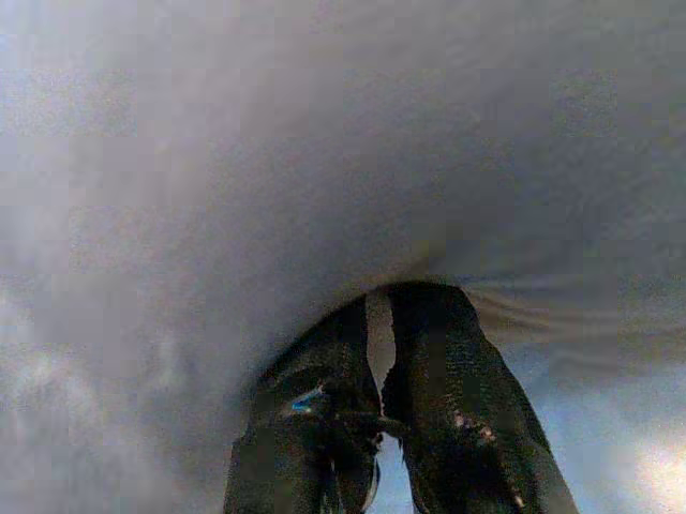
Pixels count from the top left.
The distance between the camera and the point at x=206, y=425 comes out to 8 cm.
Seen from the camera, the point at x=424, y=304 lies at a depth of 7 cm.
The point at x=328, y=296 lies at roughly 7 cm from the camera.
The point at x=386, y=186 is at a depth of 6 cm.
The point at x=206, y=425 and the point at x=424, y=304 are 5 cm apart.
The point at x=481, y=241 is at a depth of 7 cm.
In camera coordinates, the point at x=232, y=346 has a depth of 7 cm.
